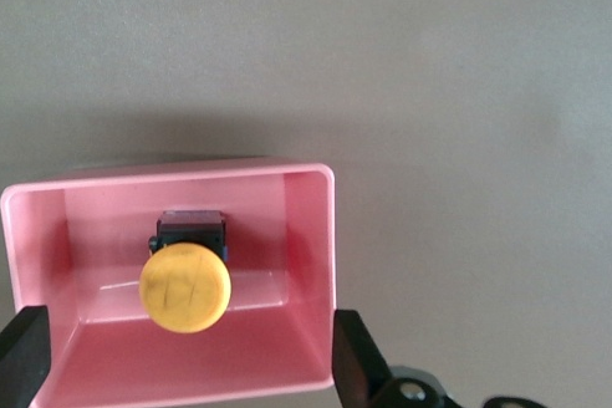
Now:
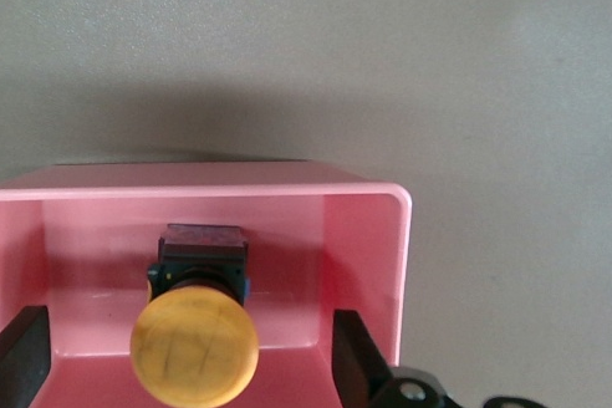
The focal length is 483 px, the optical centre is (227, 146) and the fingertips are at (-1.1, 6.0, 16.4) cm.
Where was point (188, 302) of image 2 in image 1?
[178, 253]
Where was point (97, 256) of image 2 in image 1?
[110, 241]
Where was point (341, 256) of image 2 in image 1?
[297, 228]
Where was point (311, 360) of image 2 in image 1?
[283, 314]
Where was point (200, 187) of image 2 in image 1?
[185, 172]
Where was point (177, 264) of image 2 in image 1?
[170, 236]
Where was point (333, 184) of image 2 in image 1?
[279, 166]
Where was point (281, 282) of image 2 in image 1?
[257, 256]
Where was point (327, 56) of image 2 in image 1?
[279, 75]
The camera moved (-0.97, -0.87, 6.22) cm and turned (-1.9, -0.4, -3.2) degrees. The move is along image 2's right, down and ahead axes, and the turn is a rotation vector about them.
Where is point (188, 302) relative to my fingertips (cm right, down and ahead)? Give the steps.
Match in image 1: (178, 253)
Lens distortion: small
Corrected for the turn = (178, 253) rotated by (1.9, 0.4, 3.2) degrees = (176, 233)
Shift in y = 233 - 302 = -69 px
Pixels from centre = 233 - 146 = 87 px
Depth = (focal length × move down - pixels from centre × move ahead) / shift = (483 × (-0.87) - 87 × 6.22) / (-69) = (-420.21 - 541.14) / (-69) = -961.35 / (-69) = 13.9 cm
Right of the camera = (x - centre x) × depth / focal length = (188 - 227) × 13.9 / 483 = -1.1 cm
Down from the camera = (y - centre y) × depth / focal length = (302 - 146) × 13.9 / 483 = 4.5 cm
From the fingertips = (right, down, depth) - fingertips = (-1.1, 4.5, 13.9) - (-1.1, 6.0, 16.4) = (0.0, -1.5, -2.5) cm
Would the fingertips close on that exact spot? maybe
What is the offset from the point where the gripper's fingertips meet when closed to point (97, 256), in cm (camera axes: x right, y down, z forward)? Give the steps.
Match in image 1: (110, 241)
Lens distortion: small
Corrected for the turn = (110, 241) rotated by (1.9, 0.4, 3.2) degrees = (110, 218)
Shift in y = 218 - 256 = -38 px
Pixels from centre = 218 - 146 = 72 px
Depth = (focal length × move down - pixels from centre × move ahead) / shift = (483 × (-0.87) - 72 × 6.22) / (-38) = (-420.21 - 447.84) / (-38) = -868.05 / (-38) = 22.8 cm
Right of the camera = (x - centre x) × depth / focal length = (97 - 227) × 22.8 / 483 = -6.1 cm
Down from the camera = (y - centre y) × depth / focal length = (256 - 146) × 22.8 / 483 = 5.2 cm
From the fingertips = (right, down, depth) - fingertips = (-6.1, 5.2, 22.8) - (-1.1, 6.0, 16.4) = (-5.0, -0.8, 6.4) cm
Would the fingertips close on that exact spot? no
